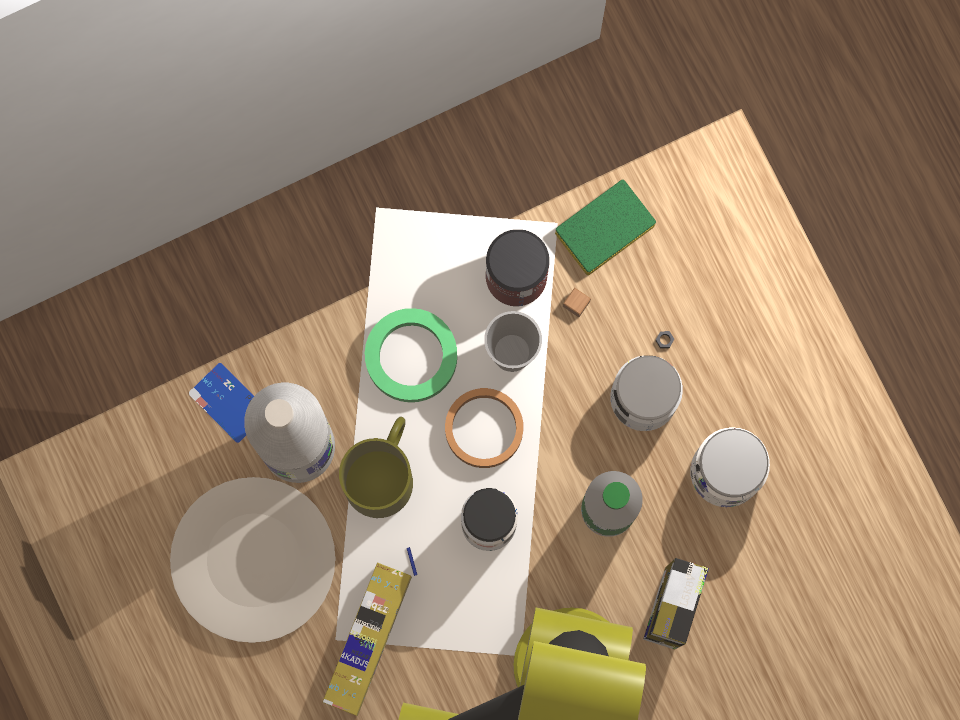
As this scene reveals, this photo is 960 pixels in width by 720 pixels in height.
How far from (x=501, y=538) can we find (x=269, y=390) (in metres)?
0.33

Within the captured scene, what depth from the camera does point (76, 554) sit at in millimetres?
3076

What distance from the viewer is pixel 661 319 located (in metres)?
3.12

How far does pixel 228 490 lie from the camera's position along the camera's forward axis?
3.07 meters

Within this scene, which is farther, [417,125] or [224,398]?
[417,125]

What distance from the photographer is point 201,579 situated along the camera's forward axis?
3.06 m

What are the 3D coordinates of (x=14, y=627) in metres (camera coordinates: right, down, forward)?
(-0.475, 0.273, 2.648)

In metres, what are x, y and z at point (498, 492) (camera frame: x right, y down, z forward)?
(0.021, 0.151, 2.967)

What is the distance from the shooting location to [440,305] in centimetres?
312.1

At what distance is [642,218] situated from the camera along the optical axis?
10.201 ft

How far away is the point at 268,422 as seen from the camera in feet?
9.16

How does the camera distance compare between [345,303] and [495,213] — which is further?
[495,213]

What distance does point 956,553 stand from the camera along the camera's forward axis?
307.8cm

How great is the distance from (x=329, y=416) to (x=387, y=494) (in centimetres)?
11.7

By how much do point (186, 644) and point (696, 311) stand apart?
2.379 feet

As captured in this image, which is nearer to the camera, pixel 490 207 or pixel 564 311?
pixel 564 311

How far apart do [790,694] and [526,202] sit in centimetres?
111.2
